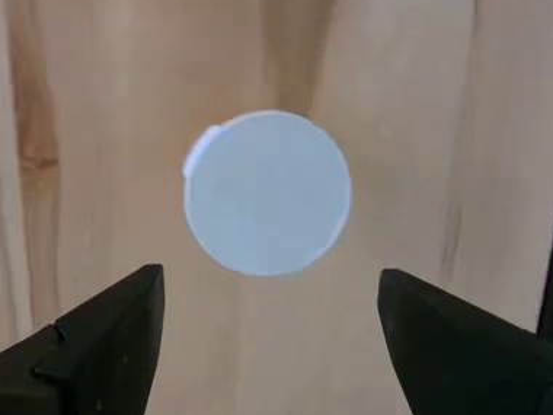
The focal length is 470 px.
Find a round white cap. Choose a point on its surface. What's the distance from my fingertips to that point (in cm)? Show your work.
Where the fingertips would meet: pixel (279, 293), depth ≈ 11.0 cm
Round white cap: pixel (268, 194), depth ≈ 12.5 cm
Ahead = object depth − fingertip depth = 12.5 − 11.0 = 1.5 cm
Right of the fingertips ≈ -0.1 cm
Down from the fingertips ≈ -2.3 cm
Straight-line distance = √(ahead² + right² + down²) = √(1.5² + (-0.1)² + (-2.3)²) = 2.7 cm
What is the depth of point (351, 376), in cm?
21.4
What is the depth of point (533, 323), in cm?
21.4
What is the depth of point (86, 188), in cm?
18.6
